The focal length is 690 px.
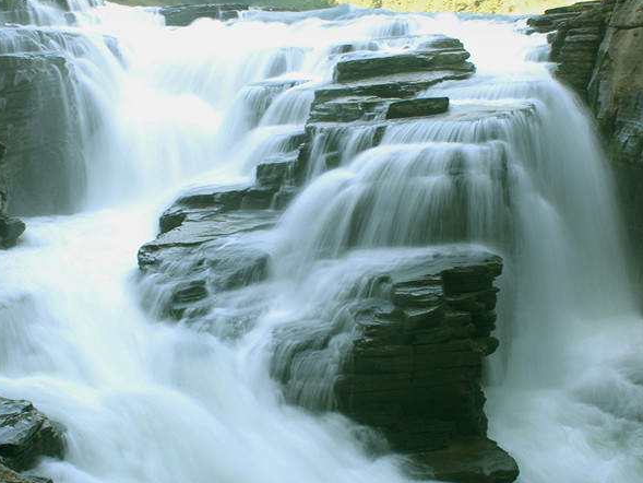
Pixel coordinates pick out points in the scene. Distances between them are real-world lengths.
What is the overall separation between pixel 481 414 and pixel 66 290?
5134 millimetres

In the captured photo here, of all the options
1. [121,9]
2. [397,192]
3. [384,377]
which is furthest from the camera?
[121,9]

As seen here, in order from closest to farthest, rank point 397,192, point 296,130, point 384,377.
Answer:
1. point 384,377
2. point 397,192
3. point 296,130

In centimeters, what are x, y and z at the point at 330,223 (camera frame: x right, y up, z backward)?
(11, 22, -845)

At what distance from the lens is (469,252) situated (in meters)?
7.33

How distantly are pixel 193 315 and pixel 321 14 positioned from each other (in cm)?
1629

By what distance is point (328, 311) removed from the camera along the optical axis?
23.8 feet

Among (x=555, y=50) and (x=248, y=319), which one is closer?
(x=248, y=319)

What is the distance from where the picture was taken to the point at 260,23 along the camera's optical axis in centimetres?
2070

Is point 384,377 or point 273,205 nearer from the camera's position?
point 384,377

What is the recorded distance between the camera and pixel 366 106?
10.5 meters

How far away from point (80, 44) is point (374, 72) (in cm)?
676

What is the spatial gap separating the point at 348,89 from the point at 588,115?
12.5 ft

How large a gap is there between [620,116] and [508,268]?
3.35 meters

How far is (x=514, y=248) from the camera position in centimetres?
841

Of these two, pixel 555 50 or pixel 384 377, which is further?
pixel 555 50

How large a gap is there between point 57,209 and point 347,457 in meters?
8.77

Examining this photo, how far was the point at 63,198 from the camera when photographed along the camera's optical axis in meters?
13.0

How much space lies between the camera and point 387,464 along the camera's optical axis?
20.7ft

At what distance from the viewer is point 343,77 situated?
40.9ft

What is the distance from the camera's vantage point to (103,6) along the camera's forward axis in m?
20.4

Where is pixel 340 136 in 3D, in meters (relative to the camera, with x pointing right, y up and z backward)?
(0.26, 1.46, -9.64)

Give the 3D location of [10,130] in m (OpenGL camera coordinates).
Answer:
(-5.48, 1.95, -12.21)
